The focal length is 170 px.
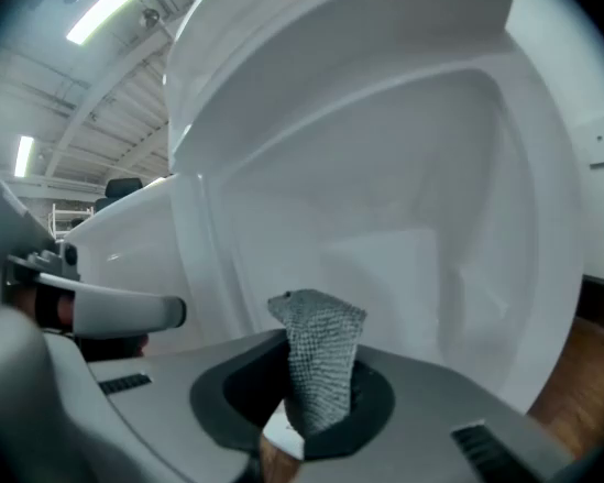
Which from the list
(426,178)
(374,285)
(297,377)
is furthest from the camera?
(374,285)

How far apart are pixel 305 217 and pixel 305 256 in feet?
0.214

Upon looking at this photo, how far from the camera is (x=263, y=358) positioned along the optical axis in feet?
0.224

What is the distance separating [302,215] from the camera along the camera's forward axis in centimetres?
26.9

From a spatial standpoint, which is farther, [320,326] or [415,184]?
[415,184]

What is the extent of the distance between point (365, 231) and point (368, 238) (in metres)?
0.010

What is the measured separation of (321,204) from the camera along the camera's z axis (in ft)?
0.864

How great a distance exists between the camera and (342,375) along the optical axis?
7.1 centimetres

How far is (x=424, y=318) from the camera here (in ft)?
0.659

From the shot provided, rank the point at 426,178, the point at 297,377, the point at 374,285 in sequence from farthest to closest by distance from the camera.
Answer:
the point at 374,285 → the point at 426,178 → the point at 297,377

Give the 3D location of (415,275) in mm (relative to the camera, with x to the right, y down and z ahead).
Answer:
(161, 47, 206)

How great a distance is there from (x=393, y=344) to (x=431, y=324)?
73 millimetres

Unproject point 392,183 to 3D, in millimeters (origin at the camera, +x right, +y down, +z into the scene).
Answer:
(123, -81, 206)

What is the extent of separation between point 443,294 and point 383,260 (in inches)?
3.88

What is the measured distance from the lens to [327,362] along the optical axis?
7.7 cm

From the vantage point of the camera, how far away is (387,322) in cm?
23.3

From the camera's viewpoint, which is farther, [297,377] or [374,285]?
[374,285]

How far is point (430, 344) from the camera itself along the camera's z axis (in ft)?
0.628

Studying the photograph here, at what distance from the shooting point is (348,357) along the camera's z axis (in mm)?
74

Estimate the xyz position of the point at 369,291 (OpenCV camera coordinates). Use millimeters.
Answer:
(107, 78, 246)

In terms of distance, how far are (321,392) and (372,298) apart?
0.200m

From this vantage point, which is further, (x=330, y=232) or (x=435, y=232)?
(x=330, y=232)

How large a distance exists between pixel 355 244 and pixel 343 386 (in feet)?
0.675
